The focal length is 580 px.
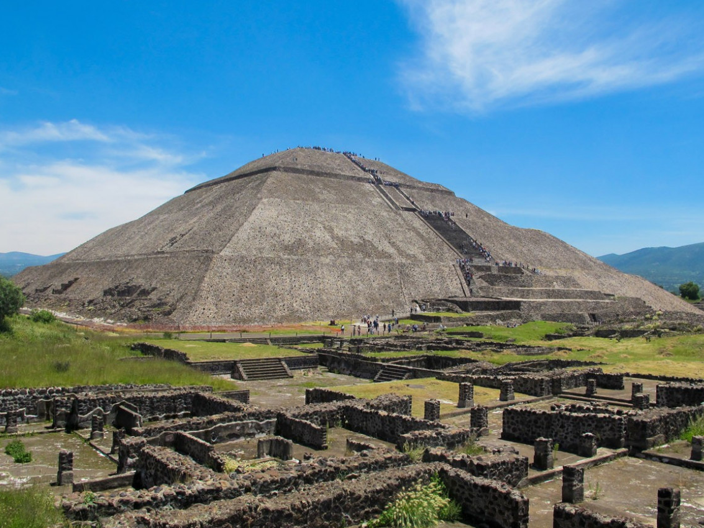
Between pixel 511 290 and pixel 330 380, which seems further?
pixel 511 290

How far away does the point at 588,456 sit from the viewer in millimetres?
14389

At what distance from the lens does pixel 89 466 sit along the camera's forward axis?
1494cm

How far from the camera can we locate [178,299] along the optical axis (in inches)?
2231

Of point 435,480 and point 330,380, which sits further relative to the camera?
point 330,380

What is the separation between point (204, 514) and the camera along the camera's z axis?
8128 mm

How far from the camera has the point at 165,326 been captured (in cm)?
5056

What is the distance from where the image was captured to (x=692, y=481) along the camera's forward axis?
40.2ft

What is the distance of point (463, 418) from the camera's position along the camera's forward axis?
1934cm

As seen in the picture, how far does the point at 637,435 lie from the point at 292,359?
885 inches

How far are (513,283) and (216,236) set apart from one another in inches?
1558

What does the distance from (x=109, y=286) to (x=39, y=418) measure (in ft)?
172

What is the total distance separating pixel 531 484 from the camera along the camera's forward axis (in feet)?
40.4

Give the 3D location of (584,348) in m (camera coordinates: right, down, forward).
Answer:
(16.26, 5.94, 40.35)

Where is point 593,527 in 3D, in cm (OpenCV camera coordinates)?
(353, 385, 841)

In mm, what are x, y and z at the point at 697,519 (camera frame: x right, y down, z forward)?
(6029, 4464, 10052)

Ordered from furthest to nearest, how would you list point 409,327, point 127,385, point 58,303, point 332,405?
1. point 58,303
2. point 409,327
3. point 127,385
4. point 332,405

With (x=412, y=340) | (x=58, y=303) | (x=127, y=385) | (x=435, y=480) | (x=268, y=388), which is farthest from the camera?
(x=58, y=303)

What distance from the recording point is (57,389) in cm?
2002

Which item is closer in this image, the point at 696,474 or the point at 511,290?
the point at 696,474

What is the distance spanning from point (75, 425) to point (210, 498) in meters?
11.3

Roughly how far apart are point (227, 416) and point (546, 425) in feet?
29.2

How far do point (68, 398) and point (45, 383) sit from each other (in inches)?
75.0
